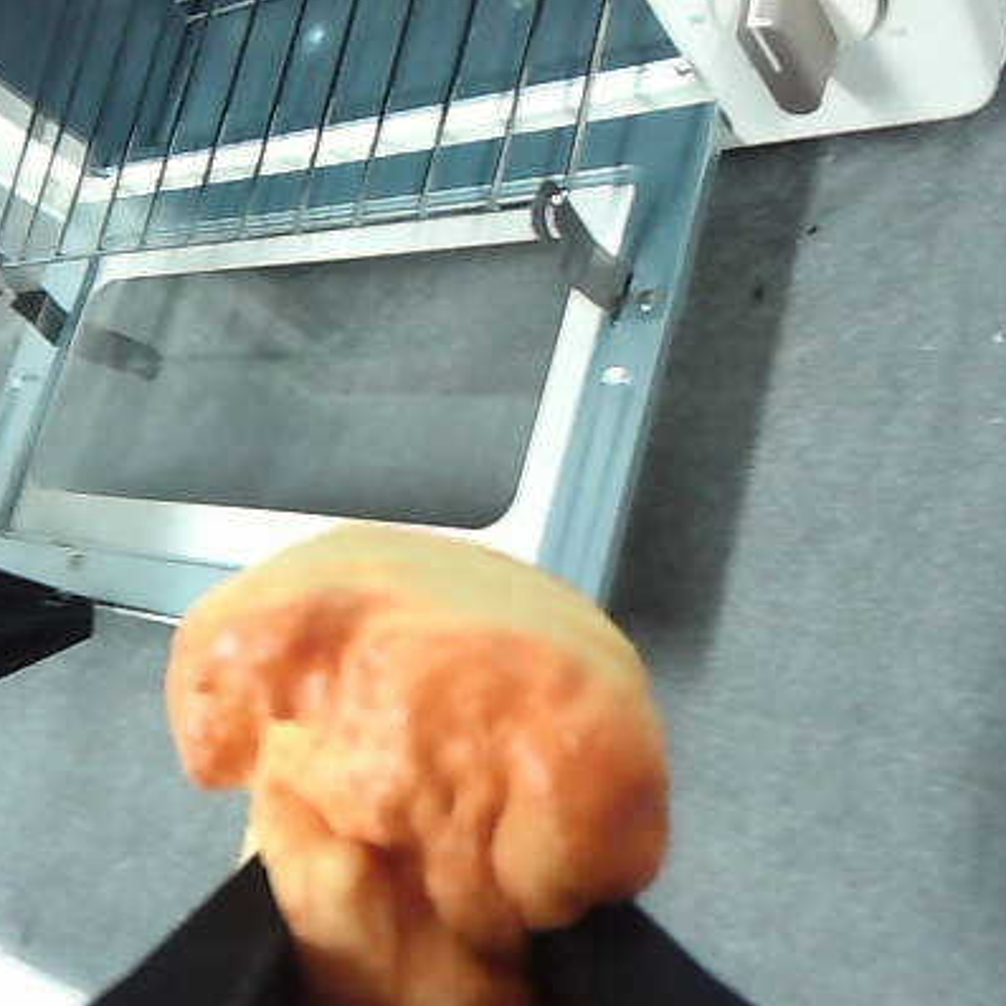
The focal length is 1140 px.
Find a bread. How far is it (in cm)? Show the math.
Pixel: (429, 733)
Edge pixels: (271, 885), (664, 766)
Size in the image = √((664 − 271)² + (885 − 766)²) = 411 px
Actual size ≈ 3.3 cm
Depth = focal length × actual size / size in the image = 1140 × 3.3 / 411 = 9.2 cm
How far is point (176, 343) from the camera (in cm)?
47.8
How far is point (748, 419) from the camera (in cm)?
31.6
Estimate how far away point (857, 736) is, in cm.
27.4
